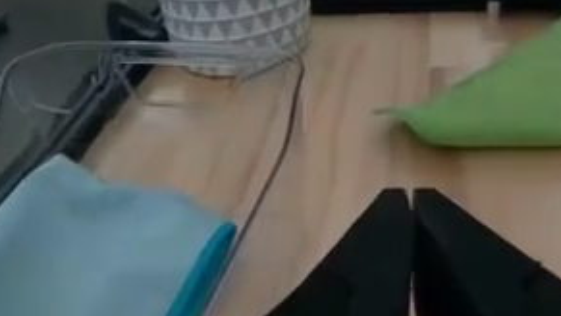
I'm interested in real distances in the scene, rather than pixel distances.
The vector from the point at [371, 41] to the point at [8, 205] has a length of 337 mm.
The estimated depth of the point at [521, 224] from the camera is 344 mm.
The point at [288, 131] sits 461 mm from the camera.
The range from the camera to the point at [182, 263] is 334 mm.
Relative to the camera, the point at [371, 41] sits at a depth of 563 mm.
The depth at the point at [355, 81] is 506 mm.
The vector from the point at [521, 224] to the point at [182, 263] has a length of 187 mm.
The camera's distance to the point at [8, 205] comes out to 348 mm.
